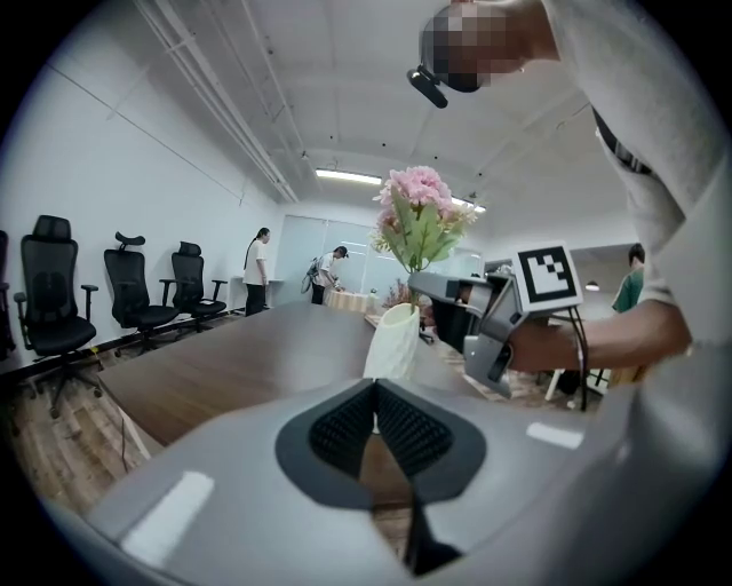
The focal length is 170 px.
Give me the range from the camera to the point at (485, 174). Reply in plain English.
=> The distance between the lens and the point at (485, 174) is 2.83 m.
Give me the range from the camera to the point at (300, 291). Reply in plain English.
=> The distance between the lens and the point at (300, 291) is 3.85 m.
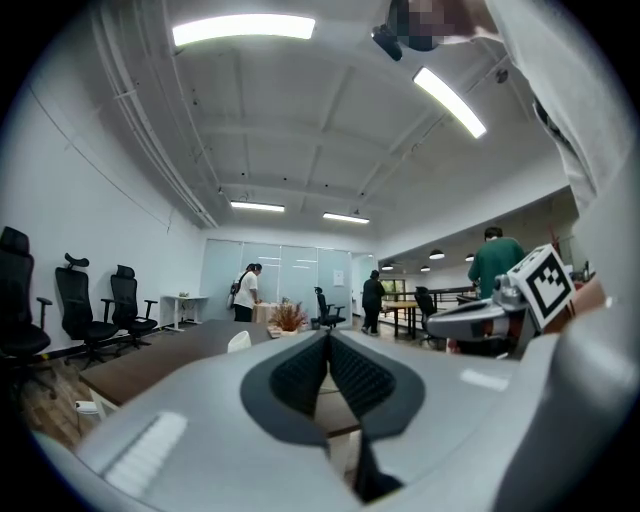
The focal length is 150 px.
Give me the range from the camera to the point at (356, 274). Reply in plain English.
=> The distance between the lens and the point at (356, 274) is 5.07 m.
Give me the range from the camera to the point at (294, 141). Reply in plain English.
=> The distance between the lens and the point at (294, 141) is 2.48 m.
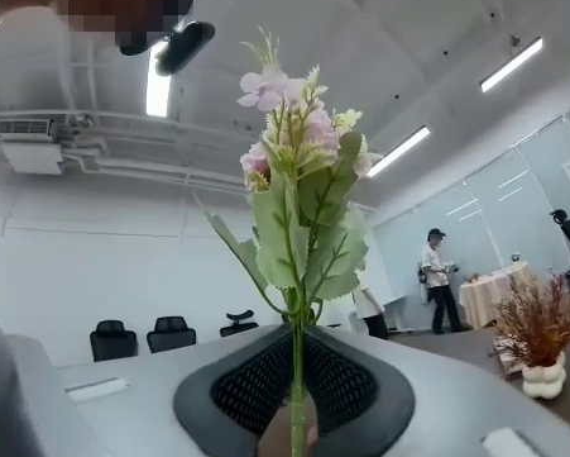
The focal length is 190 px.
Give me the range from the camera to the point at (407, 96). Reply in plain English.
=> The distance between the lens and the point at (407, 96) is 2.32 m.
Give me the range from the camera to the point at (192, 269). Reply in plain English.
=> The distance between the lens and the point at (192, 269) is 2.28 m.
